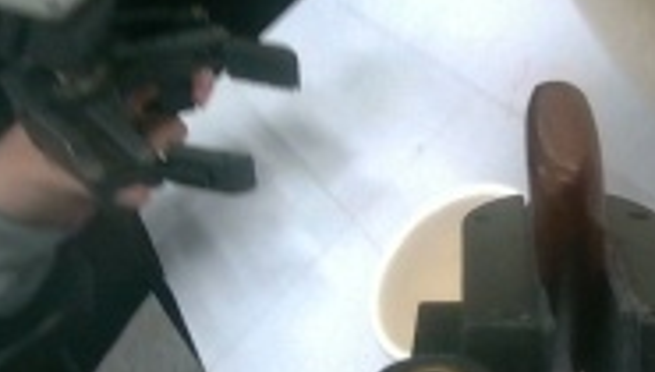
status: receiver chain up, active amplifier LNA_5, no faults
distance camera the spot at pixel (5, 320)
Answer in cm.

48.2 centimeters

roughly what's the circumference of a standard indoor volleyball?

A standard indoor volleyball is about 65 to 67 cm around.

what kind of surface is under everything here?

It's a smooth, pale white surface with faint straight lines across it.

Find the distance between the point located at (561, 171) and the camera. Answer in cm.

8.4 centimeters

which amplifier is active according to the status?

LNA_5

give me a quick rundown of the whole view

A blurry close view looking down on a pale surface. A hand on the left is by a dark device with two prongs, and on the right a brown rounded piece and dark hardware partly cover a round cream-coloured container.

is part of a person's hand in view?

Yes, on the left.

